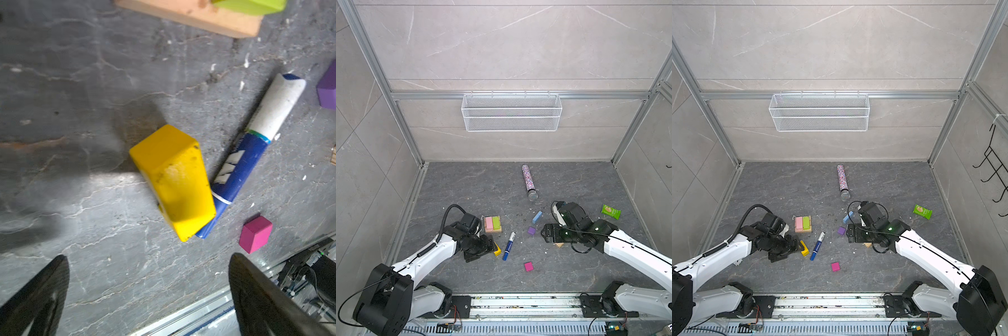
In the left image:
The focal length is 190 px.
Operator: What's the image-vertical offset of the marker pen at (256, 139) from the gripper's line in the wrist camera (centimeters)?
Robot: Up: 3.9 centimeters.
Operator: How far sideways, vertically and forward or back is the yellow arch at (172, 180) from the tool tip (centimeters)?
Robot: Right: 1.2 centimeters, up: 3.8 centimeters and forward: 1.7 centimeters.
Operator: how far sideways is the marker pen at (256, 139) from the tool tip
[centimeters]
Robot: Right: 7.8 centimeters.
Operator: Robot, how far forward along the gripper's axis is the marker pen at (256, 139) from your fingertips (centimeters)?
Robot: 6.3 centimeters.
